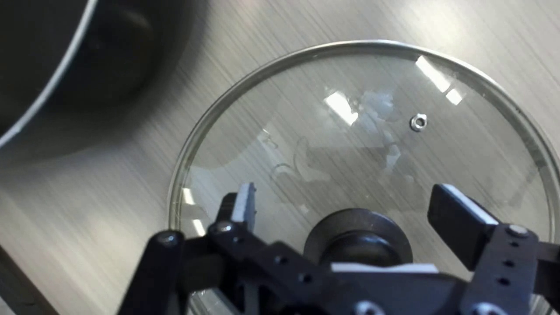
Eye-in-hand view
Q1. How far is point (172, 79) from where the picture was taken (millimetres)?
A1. 214 millimetres or so.

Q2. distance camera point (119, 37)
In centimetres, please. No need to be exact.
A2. It's about 14 centimetres away.

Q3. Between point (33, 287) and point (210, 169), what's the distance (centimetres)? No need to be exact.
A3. Roughly 18 centimetres.

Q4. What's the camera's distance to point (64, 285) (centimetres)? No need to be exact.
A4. Point (64, 285) sits about 25 centimetres away.

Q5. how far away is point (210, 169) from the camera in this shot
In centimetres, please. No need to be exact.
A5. About 22 centimetres from the camera.

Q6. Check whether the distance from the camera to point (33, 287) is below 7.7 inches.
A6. no

